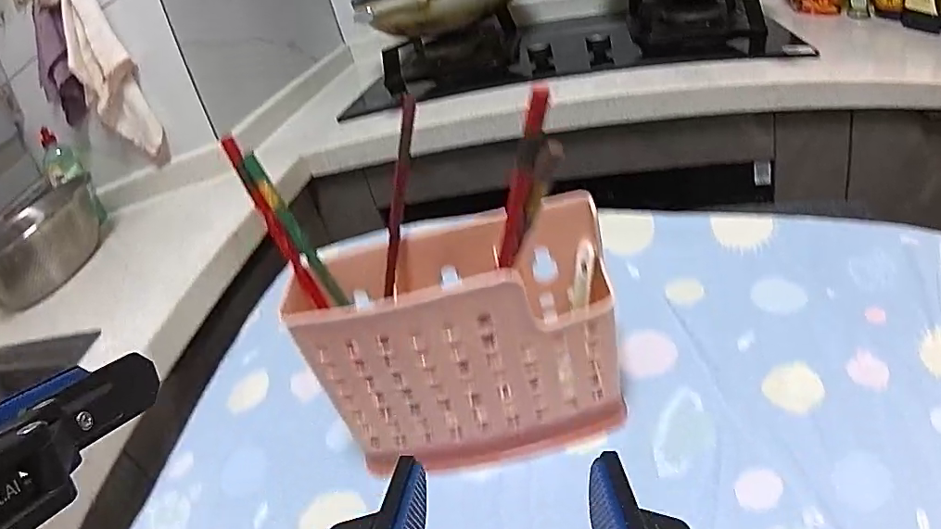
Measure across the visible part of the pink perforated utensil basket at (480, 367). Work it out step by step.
Real size ≈ 17.7 cm
Opposite edges: (315, 373), (613, 309)
Apparent size = √((613 - 315)² + (373 - 309)²) = 305 px
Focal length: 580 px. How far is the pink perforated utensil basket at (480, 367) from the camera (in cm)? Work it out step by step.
Depth = focal length · real size / apparent size = 580 · 17.7 / 305 = 33.7 cm
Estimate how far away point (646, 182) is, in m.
0.781
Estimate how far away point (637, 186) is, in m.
0.788
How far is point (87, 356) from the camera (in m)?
0.506
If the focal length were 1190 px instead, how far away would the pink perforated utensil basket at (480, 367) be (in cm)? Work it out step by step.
Depth = focal length · real size / apparent size = 1190 · 17.7 / 305 = 69.1 cm
